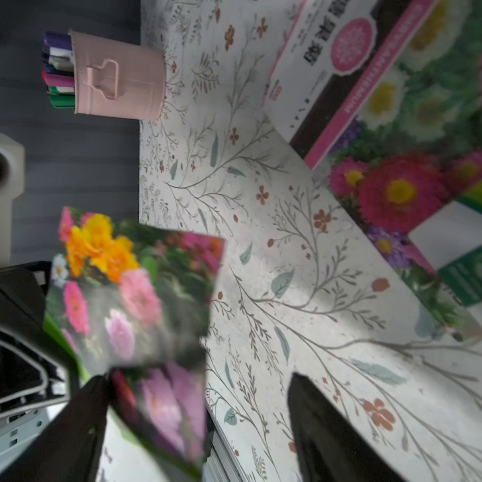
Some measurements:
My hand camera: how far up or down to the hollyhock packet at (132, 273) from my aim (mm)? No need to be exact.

Approximately 47 mm up.

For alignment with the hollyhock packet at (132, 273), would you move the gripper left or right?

For the hollyhock packet at (132, 273), it's left.

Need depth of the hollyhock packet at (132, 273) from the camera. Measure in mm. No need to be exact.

Close to 74 mm.

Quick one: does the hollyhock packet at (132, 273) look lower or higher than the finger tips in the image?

The hollyhock packet at (132, 273) is higher in the image.

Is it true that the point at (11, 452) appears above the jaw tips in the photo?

No.

